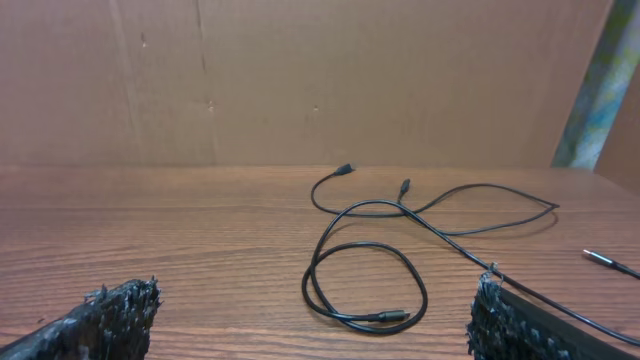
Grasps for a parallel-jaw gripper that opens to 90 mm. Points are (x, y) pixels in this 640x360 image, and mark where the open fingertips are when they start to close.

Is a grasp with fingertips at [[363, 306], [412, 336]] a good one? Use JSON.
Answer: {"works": true}

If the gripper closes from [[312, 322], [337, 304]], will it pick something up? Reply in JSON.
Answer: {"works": true}

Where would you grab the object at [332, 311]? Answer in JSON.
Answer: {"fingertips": [[304, 317], [335, 295]]}

